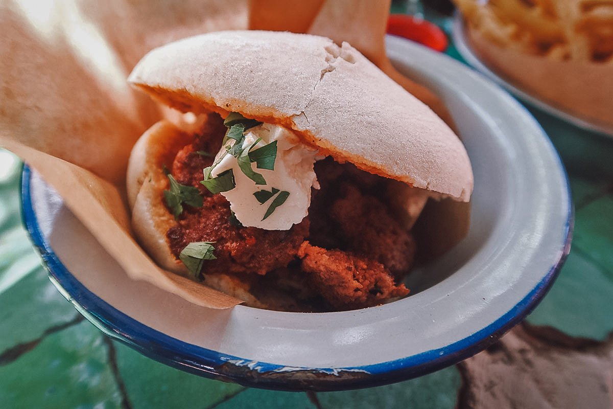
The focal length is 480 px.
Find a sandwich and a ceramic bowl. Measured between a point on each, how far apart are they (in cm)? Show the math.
Sandwich: at (286, 171), depth ~ 17.2 cm
Ceramic bowl: at (368, 334), depth ~ 15.2 cm
Gap across the image ~ 5.9 cm
Depth gap = 17.2 - 15.2 = 2.0 cm
Distance = sqrt(gap across the image**2 + depth gap**2) = sqrt(5.9**2 + 2.0**2) = 6.2 cm
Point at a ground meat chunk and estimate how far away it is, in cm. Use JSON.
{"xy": [220, 220], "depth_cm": 18.8}
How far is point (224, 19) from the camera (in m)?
0.242
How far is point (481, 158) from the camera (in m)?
0.227
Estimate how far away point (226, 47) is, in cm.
17.3
